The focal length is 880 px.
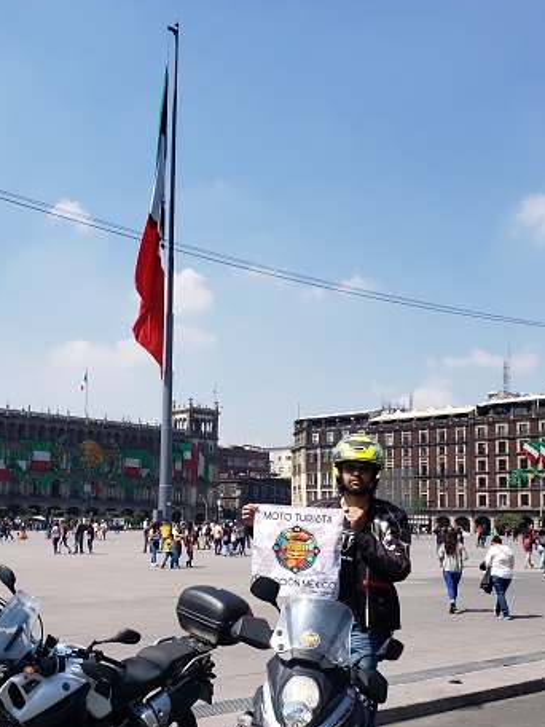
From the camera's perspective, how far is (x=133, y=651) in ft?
29.9

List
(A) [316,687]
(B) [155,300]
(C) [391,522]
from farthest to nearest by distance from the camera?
(B) [155,300], (C) [391,522], (A) [316,687]

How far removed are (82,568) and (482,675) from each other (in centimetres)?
1848

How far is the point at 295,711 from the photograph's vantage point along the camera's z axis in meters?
3.24

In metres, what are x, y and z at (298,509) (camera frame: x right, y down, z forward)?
(0.11, 0.62, 3.71)

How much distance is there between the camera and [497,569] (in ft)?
45.5

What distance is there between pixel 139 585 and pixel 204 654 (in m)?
14.0

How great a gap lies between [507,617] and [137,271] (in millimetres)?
11738

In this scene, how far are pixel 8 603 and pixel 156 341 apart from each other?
1713 centimetres

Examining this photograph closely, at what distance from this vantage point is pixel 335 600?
3.60m

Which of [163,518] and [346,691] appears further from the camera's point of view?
[163,518]

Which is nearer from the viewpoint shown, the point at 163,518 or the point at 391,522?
the point at 391,522

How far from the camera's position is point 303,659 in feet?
11.0

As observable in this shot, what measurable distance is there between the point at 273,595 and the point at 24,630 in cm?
125

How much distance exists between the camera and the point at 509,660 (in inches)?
364

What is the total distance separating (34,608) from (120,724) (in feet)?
2.75

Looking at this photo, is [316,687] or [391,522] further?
[391,522]

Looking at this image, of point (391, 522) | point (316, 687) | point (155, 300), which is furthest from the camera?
point (155, 300)

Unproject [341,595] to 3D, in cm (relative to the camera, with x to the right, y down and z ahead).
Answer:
(32, 108, 404)

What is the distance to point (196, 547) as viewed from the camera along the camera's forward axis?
163 ft

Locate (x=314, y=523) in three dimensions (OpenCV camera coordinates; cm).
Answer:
(18, 69, 377)

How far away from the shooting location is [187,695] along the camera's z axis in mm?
4845

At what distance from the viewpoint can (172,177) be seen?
22.4 metres
